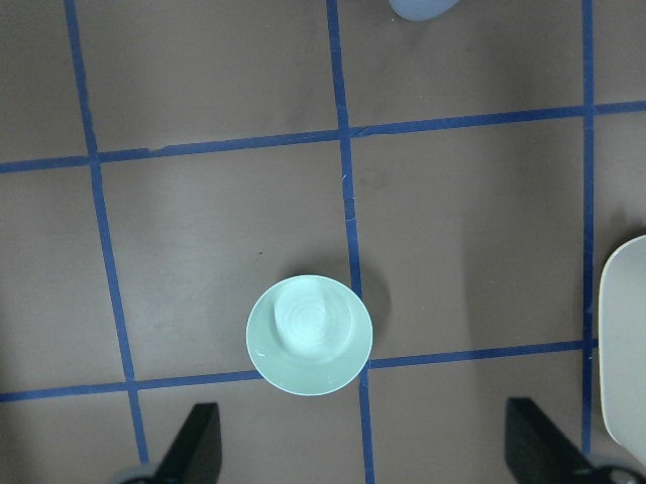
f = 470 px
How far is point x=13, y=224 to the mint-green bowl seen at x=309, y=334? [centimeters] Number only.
31.4
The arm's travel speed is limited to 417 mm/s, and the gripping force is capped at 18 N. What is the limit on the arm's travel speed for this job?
417 mm/s
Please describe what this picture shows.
The picture shows a pale green bowl on a grey-brown surface marked with a grid of blue lines, with a white object partly visible at the right edge, a pale bluish object at the top edge, and two dark gripper fingers at the bottom.
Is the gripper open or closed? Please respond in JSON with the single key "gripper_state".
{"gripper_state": "open"}
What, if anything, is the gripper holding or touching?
Nothing
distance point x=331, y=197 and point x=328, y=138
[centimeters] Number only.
5.6
